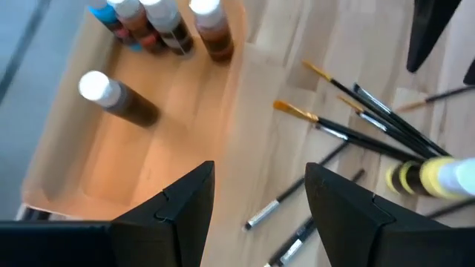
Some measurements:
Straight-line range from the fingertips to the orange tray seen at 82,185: 0.28 m.
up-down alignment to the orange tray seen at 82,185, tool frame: Down by 0.11 m.
